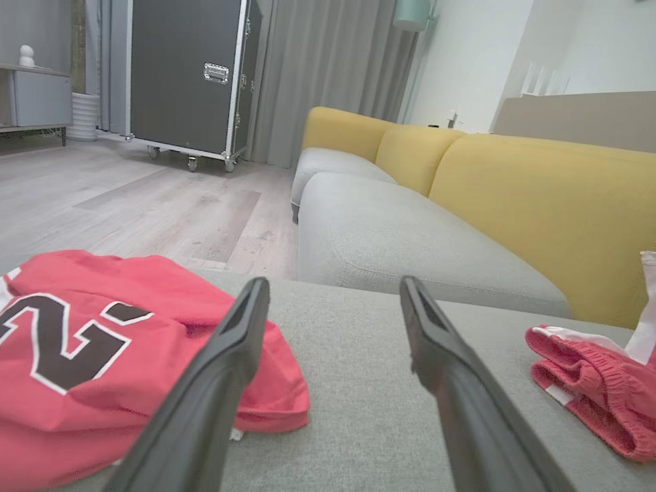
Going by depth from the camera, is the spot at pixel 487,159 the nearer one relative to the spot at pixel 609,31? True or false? true
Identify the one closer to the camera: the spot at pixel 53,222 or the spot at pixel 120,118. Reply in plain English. That's the spot at pixel 53,222.
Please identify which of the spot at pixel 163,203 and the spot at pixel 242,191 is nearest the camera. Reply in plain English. The spot at pixel 163,203.
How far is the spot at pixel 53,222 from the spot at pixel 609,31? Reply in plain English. Around 2.47 meters, point to point.
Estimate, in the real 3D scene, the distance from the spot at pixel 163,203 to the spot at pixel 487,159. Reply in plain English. I'd say 1.49 meters.
